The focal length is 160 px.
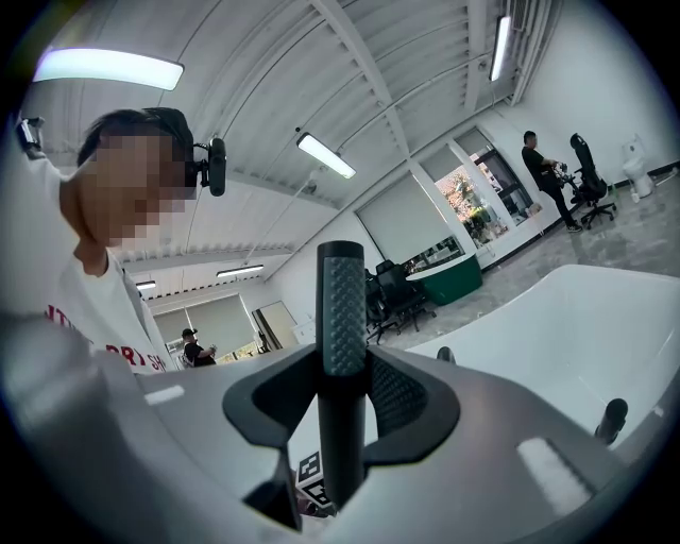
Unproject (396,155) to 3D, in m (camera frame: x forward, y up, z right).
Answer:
(2.729, 2.261, 1.054)

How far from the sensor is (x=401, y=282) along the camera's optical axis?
259.6cm

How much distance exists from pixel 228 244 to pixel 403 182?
3.790 meters

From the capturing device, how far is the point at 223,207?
6.199 ft

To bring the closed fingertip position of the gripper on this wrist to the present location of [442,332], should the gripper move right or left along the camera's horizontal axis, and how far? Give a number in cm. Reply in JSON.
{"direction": "right", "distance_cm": 118.9}

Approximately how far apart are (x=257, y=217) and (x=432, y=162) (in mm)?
3557

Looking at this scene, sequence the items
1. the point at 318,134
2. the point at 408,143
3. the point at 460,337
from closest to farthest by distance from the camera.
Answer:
the point at 460,337, the point at 318,134, the point at 408,143

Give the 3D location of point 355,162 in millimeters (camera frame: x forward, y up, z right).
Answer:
(2469, 1845, 192)

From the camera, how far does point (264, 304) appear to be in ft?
15.764

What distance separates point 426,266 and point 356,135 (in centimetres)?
274.1

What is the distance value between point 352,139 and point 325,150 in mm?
425

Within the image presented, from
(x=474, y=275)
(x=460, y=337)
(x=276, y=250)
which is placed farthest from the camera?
(x=276, y=250)

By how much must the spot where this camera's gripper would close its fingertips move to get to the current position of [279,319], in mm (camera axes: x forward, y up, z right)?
(4535, -1544, -1998)

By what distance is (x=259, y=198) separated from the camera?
2168 mm

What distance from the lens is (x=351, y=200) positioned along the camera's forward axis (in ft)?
11.035

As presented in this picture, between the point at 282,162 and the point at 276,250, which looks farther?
the point at 276,250

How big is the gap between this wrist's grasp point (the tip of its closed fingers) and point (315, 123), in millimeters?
2248

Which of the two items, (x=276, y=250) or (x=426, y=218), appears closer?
(x=426, y=218)

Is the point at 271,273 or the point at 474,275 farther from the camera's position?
the point at 271,273

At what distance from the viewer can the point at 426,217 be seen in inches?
116.37

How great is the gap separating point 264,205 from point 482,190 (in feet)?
13.074

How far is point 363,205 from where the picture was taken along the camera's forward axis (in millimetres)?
3470

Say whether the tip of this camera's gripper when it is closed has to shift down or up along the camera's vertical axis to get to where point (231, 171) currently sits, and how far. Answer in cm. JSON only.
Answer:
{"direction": "up", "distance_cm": 118.4}

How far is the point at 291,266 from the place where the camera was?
4.593 metres

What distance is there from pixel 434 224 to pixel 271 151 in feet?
10.012

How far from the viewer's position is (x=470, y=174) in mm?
2335

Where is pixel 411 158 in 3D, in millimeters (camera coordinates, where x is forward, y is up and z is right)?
(2735, 2229, 1372)
